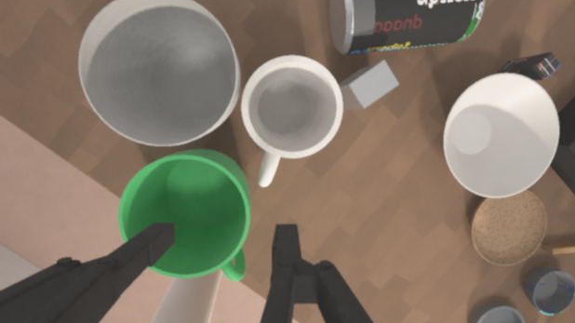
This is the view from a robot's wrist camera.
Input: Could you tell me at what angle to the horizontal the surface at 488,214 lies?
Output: 0 degrees.
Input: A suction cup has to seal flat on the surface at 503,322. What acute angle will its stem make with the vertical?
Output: 0 degrees.
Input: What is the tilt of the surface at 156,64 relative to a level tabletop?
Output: 71 degrees.
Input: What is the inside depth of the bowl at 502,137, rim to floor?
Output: 44 millimeters.
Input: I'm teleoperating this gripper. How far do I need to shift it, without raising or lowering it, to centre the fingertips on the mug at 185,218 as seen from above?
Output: 41 millimeters.
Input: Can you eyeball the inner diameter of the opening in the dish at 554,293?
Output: 51 millimeters.
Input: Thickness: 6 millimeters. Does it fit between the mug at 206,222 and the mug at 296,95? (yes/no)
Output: Yes.
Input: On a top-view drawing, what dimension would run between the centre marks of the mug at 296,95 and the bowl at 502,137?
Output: 207 millimeters.
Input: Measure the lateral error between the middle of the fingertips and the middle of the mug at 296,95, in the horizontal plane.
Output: 78 millimeters.
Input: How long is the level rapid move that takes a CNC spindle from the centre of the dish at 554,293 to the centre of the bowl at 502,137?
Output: 209 millimeters.
